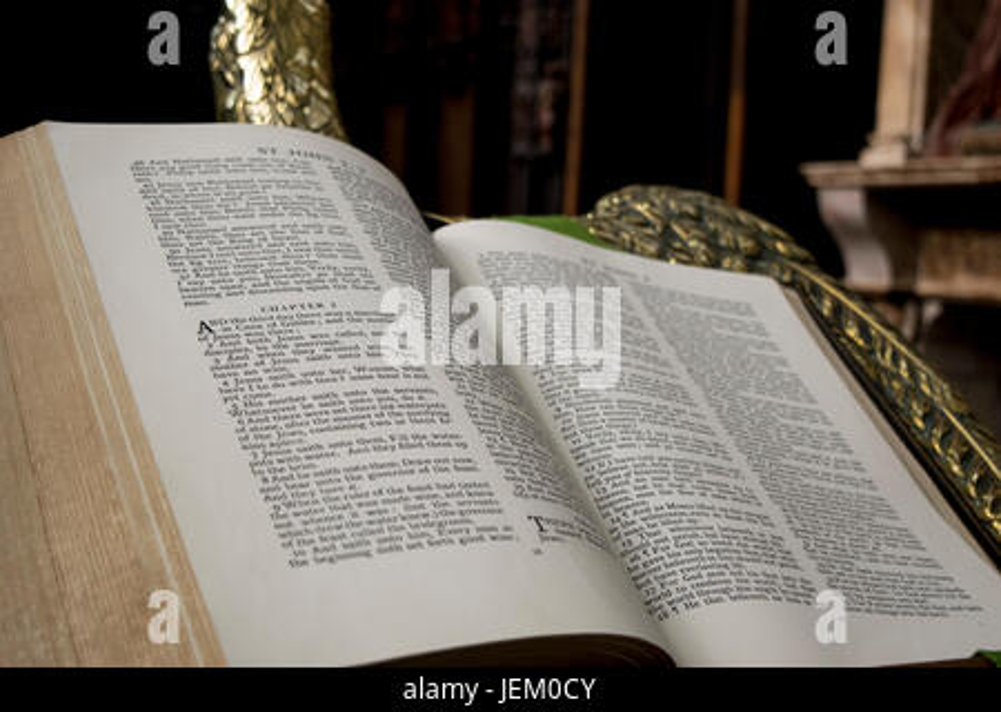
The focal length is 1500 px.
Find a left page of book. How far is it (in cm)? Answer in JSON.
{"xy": [323, 410], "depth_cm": 81.0}
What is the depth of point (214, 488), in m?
0.770
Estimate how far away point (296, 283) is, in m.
0.872
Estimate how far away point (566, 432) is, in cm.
93.6
